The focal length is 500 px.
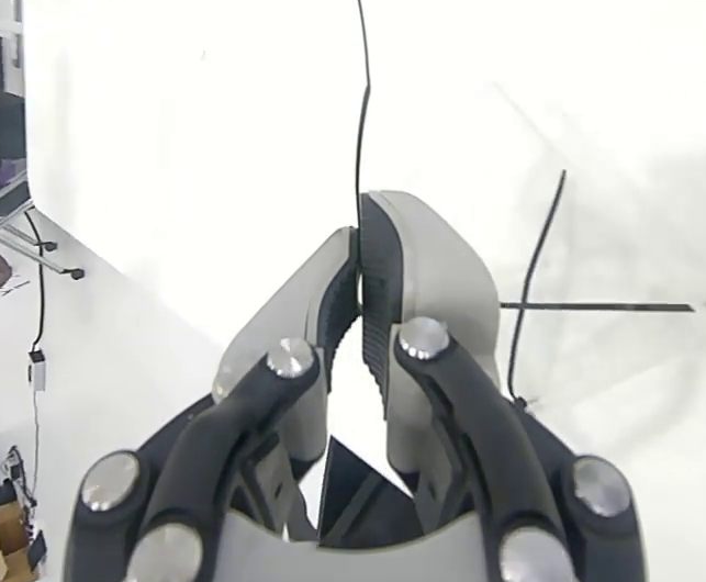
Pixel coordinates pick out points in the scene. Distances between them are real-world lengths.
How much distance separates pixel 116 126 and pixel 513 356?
0.427 m

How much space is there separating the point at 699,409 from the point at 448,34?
166 millimetres

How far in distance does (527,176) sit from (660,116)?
0.160ft

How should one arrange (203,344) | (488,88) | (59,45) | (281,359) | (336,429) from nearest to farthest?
(281,359), (488,88), (336,429), (59,45), (203,344)

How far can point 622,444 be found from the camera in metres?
0.183

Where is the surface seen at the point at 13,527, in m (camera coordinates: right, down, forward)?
(-2.496, 1.691, 3.944)

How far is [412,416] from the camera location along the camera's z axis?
0.090m

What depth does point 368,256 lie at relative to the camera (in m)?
0.117

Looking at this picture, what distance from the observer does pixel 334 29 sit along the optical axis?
24.0 cm

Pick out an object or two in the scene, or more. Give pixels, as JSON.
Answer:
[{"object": "zip tie", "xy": [361, 118]}]

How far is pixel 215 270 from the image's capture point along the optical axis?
1.208 ft

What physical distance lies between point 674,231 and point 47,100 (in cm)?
68.5

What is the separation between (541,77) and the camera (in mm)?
173

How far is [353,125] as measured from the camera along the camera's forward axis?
0.245 meters

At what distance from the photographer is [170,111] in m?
0.378

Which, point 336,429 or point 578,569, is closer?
point 578,569

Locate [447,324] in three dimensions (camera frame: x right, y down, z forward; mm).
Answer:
(19, 6, 99)

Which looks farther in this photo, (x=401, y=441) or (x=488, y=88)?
(x=488, y=88)
